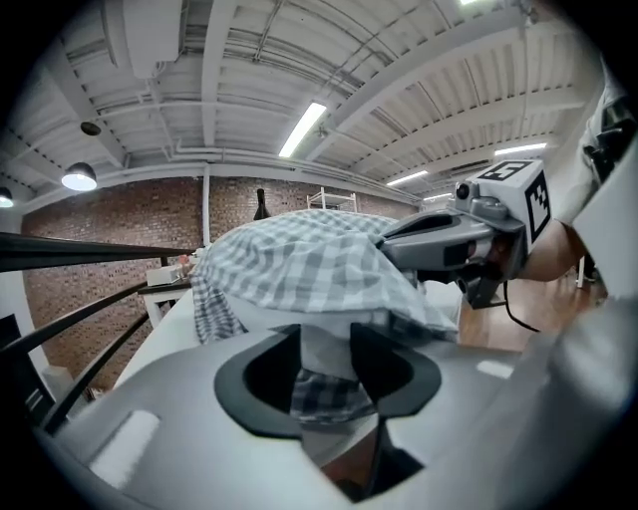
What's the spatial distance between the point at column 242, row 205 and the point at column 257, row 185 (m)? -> around 0.533 meters
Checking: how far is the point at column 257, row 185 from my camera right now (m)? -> around 2.836 meters
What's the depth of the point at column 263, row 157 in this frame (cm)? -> around 257.0 centimeters
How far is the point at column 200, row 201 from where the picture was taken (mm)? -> around 2260 millimeters
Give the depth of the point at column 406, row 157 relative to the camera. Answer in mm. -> around 3332 millimeters
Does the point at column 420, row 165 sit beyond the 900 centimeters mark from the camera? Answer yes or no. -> no
